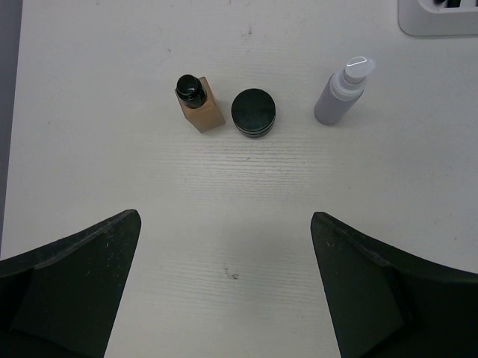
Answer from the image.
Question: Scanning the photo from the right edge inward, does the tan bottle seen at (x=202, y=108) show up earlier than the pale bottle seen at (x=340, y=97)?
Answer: no

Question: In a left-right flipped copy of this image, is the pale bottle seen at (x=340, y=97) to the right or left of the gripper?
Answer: left

